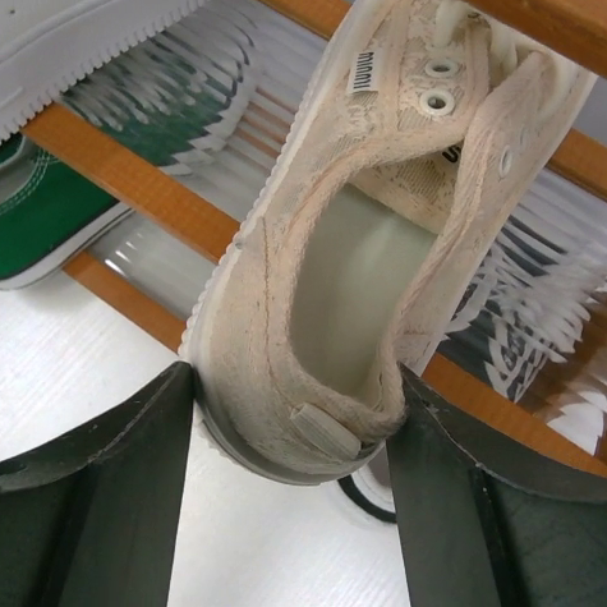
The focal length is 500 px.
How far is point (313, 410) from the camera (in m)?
0.125
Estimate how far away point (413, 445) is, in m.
0.109
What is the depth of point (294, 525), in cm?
32.7
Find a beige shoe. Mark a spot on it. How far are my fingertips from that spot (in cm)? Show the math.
Where the fingertips would meet: at (290, 372), depth: about 14.9 cm
Beige shoe: at (367, 224), depth: about 15.4 cm
Ahead = object depth - fingertip depth = 15.4 - 14.9 = 0.5 cm
Right of the fingertips: about 2.3 cm
Down from the fingertips: about -4.5 cm
Distance = sqrt(ahead^2 + right^2 + down^2) = sqrt(0.5^2 + 2.3^2 + (-4.5)^2) = 5.1 cm
